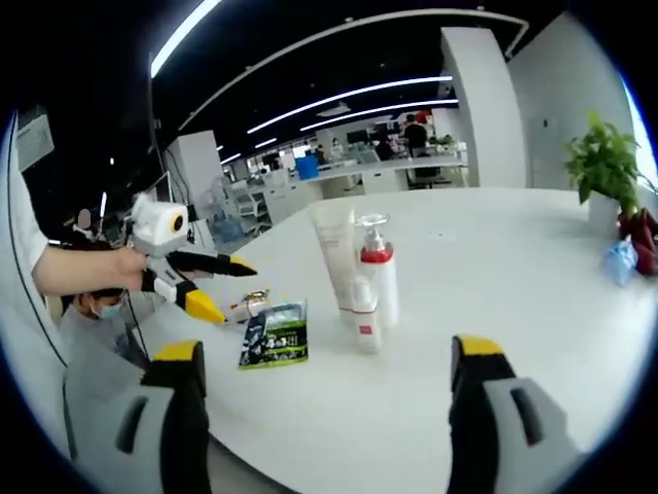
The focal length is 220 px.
[INFO] depth reading for the spot at column 307, row 232 (centimeters): 79
[INFO] depth reading for the spot at column 391, row 277 (centimeters): 26
[INFO] depth reading for the spot at column 366, row 318 (centimeters): 23
[INFO] depth reading for the spot at column 304, row 174 (centimeters): 296
